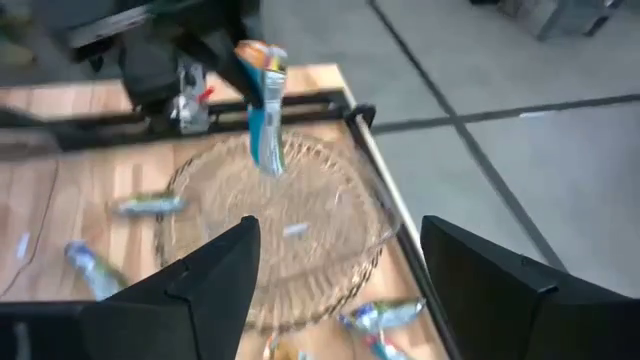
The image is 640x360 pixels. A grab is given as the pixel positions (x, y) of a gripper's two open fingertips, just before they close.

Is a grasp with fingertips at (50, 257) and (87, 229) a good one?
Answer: No

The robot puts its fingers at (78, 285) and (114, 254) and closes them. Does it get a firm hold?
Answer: Yes

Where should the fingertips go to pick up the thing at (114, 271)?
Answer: [[76, 282], [115, 255]]

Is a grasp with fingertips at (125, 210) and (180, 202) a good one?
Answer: No

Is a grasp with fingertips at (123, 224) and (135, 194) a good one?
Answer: Yes

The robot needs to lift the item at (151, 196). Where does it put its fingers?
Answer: [[144, 188], [163, 226]]

